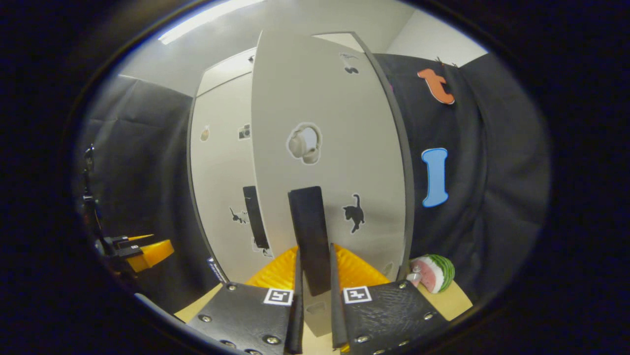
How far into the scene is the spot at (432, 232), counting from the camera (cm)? Close to 54.8 centimeters.
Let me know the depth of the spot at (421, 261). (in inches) 18.8 inches or so.
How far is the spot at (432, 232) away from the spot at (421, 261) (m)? Close to 0.164 meters.
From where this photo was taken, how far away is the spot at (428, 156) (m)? Roughly 0.522 meters from the viewpoint.
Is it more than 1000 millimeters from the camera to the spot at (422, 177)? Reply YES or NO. NO
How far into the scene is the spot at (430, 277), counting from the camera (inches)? That's 14.4 inches.
